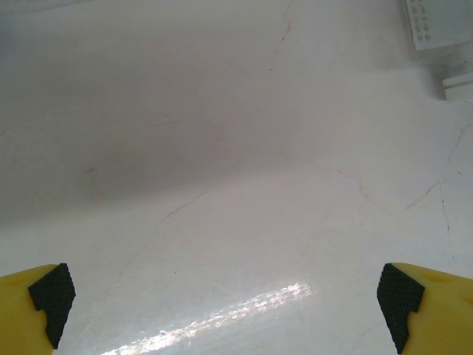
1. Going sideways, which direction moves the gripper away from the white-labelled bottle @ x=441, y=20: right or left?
left
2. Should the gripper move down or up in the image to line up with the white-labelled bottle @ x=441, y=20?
up
